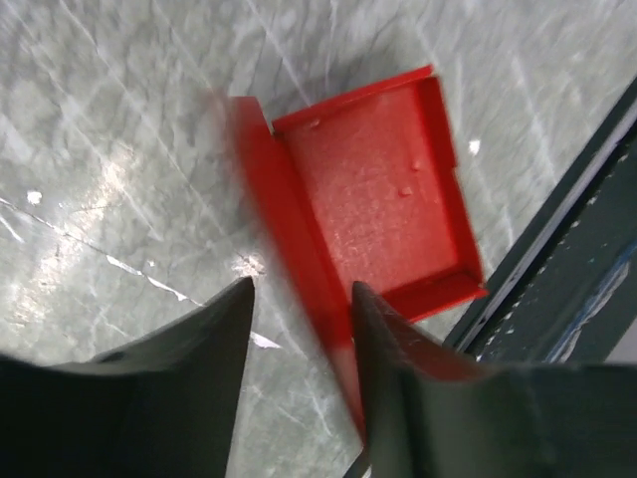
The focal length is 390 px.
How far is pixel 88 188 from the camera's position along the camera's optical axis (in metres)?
0.190

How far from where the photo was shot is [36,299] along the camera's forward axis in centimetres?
19.5

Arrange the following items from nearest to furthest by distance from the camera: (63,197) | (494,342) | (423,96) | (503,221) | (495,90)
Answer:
(63,197) < (423,96) < (495,90) < (503,221) < (494,342)

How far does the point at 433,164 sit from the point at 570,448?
0.709 ft

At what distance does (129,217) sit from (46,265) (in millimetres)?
47

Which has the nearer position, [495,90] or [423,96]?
[423,96]

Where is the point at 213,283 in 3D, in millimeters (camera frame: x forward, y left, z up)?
(219, 58, -23)

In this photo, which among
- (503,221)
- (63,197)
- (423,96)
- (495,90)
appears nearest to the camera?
(63,197)

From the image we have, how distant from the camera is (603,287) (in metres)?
0.303

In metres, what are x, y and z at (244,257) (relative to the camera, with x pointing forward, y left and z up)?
(0.220, 0.041, -0.009)

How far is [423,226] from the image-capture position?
0.789 ft

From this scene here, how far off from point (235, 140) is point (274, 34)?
2.24 inches

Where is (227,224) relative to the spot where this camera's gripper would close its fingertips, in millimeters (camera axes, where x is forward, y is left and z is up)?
(64, 43, 27)

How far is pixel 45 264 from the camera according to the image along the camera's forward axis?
19.3cm

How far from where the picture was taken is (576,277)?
29.4 centimetres

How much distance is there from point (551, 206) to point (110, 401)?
30.0 centimetres

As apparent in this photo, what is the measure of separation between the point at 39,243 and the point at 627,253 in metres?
0.395

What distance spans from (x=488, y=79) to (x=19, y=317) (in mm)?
292

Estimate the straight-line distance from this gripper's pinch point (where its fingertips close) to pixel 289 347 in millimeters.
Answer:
105

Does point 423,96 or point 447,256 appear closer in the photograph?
point 423,96

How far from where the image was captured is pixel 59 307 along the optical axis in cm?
20.0

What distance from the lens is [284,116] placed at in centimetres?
18.8

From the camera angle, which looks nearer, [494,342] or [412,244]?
[412,244]

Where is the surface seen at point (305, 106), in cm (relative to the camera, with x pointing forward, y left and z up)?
(20.9, 0.7, 7.3)

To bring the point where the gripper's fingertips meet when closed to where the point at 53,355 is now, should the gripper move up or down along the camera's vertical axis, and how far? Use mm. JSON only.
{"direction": "down", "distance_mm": 43}

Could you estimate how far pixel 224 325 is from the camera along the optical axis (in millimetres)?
97

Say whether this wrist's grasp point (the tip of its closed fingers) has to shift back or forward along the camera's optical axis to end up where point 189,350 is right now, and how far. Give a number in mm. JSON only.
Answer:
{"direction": "back", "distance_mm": 70}
